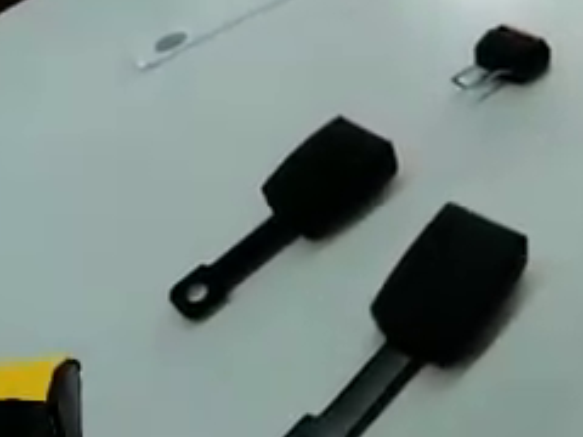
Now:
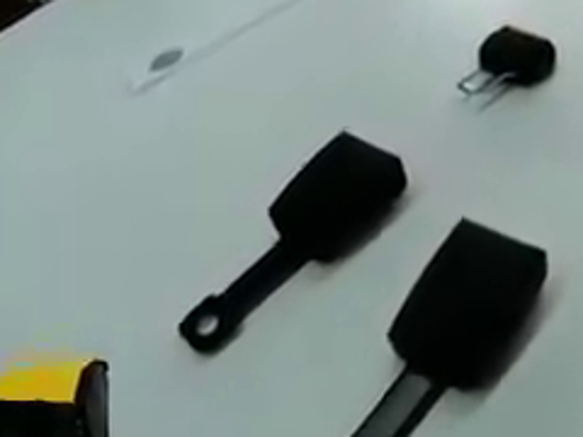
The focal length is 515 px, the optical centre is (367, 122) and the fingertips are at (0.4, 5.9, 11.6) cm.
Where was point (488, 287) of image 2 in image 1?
[471, 271]
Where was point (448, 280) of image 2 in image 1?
[431, 261]
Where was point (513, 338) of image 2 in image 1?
[493, 319]
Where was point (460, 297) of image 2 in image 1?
[443, 279]
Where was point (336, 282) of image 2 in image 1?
[324, 258]
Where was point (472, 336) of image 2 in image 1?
[453, 315]
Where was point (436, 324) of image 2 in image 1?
[418, 302]
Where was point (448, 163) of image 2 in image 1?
[439, 152]
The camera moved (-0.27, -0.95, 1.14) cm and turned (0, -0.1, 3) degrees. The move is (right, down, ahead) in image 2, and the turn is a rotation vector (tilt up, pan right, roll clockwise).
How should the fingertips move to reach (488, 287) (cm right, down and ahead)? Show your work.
Match in image 1: (471, 271)
Lens distortion: too large to triangulate
Depth by eye ≈ 22.3 cm
Right of the camera ≈ 5.5 cm
Down from the camera ≈ 7.6 cm
From the fingertips = (right, down, depth) - fingertips = (5.5, 7.6, 22.3) - (0.4, 5.9, 11.6) = (5.1, 1.7, 10.7) cm
Is that point where the fingertips would close? no
